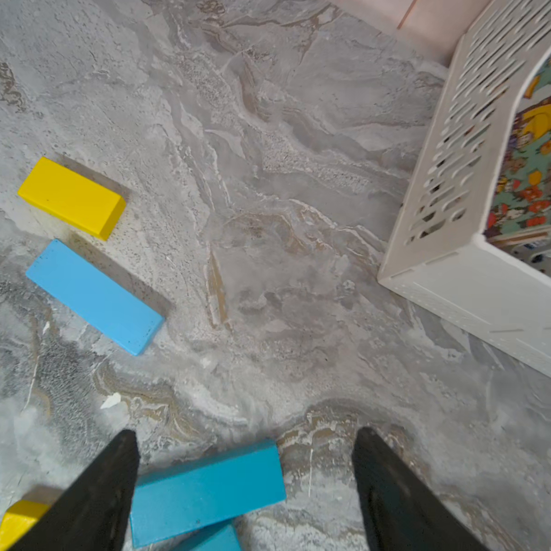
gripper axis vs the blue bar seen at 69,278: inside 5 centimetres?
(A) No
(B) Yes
A
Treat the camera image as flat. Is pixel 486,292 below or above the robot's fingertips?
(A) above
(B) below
A
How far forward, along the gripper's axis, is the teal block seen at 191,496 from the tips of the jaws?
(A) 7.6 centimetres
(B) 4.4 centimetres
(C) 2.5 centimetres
B
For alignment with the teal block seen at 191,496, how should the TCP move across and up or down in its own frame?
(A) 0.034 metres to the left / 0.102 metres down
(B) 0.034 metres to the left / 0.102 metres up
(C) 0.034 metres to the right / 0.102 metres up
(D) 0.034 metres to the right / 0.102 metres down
A
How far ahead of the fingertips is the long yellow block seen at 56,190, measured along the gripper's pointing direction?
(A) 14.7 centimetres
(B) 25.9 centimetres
A
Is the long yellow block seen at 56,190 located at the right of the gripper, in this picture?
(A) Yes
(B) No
B
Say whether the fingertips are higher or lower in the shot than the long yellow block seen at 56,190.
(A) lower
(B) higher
A
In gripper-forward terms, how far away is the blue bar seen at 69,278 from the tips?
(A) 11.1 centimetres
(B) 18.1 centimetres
A
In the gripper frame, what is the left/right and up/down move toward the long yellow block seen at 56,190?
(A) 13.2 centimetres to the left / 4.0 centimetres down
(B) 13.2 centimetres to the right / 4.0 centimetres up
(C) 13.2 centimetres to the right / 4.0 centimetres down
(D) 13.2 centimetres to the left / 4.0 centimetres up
D
